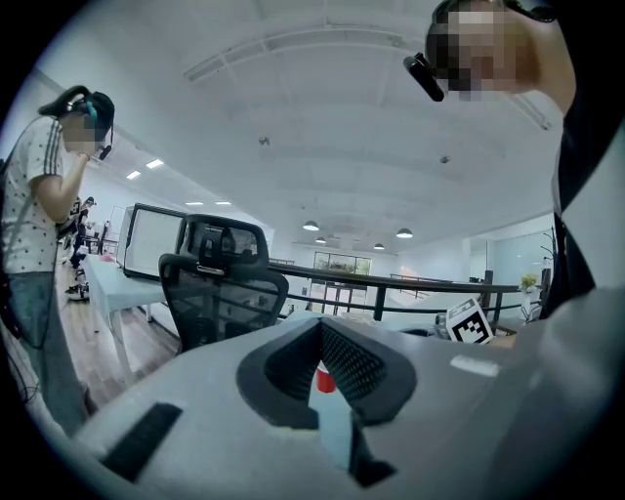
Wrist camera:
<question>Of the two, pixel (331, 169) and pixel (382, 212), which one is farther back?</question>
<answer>Pixel (382, 212).</answer>
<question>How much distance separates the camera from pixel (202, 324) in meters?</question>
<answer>0.49 m.</answer>
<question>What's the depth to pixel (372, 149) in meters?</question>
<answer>2.79 m.</answer>
